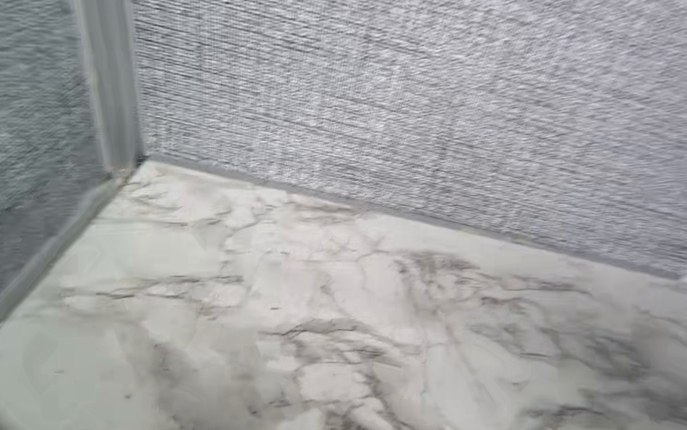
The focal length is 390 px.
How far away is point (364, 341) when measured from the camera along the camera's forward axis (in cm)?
35.1

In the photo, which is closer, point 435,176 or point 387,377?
point 387,377

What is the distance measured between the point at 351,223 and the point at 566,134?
29.1 cm

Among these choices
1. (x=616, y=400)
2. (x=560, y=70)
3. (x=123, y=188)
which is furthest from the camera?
(x=560, y=70)

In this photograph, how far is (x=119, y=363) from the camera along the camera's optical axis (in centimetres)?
28.2

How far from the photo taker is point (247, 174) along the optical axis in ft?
1.768

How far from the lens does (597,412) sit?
0.351 m

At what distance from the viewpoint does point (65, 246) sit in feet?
1.155

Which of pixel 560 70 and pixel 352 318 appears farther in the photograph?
pixel 560 70

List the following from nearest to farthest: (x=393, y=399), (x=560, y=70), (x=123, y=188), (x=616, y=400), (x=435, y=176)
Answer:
1. (x=393, y=399)
2. (x=616, y=400)
3. (x=123, y=188)
4. (x=560, y=70)
5. (x=435, y=176)

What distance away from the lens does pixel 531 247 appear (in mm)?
526

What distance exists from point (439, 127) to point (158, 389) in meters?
0.413

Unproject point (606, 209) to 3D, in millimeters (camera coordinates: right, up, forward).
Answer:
(365, 5, 556)

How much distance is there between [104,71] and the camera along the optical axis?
467 millimetres

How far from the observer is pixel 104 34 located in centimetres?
45.4

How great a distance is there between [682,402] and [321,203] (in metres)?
0.419

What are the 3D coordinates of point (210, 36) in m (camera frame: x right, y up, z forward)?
(-0.156, 0.193, 0.457)

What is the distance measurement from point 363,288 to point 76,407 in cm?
25.8

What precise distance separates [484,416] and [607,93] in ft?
1.256

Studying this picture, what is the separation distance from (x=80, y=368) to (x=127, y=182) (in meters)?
0.226

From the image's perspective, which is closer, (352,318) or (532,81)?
(352,318)

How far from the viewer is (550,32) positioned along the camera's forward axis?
17.52 inches

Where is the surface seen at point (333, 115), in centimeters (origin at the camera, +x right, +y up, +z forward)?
(-1.3, 11.7, 50.1)
